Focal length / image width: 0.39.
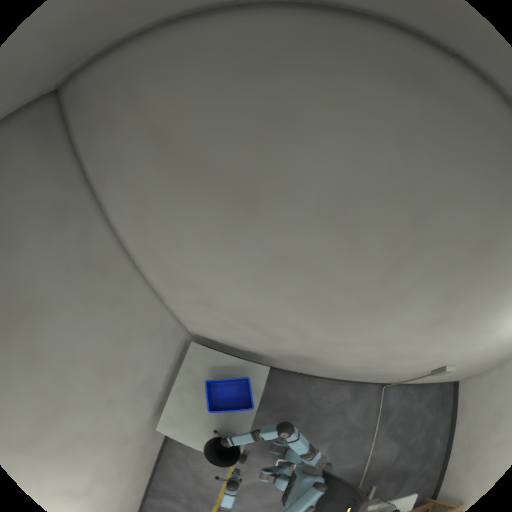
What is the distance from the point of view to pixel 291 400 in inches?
75.15

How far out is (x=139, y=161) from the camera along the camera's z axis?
1.372 ft

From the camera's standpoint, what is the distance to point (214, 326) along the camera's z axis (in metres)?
1.335

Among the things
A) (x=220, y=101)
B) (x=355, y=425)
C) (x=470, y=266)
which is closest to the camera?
(x=220, y=101)

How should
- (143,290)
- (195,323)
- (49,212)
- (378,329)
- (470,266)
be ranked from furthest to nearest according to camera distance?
(195,323) → (143,290) → (378,329) → (49,212) → (470,266)

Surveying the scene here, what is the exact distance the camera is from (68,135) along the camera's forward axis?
365mm

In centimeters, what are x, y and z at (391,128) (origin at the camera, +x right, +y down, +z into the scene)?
(22.0, -20.7, 22.3)

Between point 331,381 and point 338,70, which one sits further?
point 331,381

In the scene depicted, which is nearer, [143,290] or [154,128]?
[154,128]

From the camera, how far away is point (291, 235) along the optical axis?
478 mm

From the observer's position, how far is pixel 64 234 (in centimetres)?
48.0

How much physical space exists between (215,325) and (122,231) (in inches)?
34.62

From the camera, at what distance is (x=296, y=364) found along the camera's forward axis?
5.458 ft

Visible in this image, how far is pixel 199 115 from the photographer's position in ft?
0.991

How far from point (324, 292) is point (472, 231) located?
492 mm

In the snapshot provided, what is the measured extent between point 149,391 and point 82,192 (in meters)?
1.494

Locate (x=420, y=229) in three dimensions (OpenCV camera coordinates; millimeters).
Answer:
(367, -59, 336)

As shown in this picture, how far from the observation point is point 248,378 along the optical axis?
1375 millimetres

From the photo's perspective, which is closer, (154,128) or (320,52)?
(320,52)

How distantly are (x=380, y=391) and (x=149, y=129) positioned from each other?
126.63 inches

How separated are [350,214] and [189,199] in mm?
388

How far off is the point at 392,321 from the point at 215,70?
951 mm

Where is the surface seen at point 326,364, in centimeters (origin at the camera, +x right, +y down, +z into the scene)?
(58.8, 90.4, 142.0)
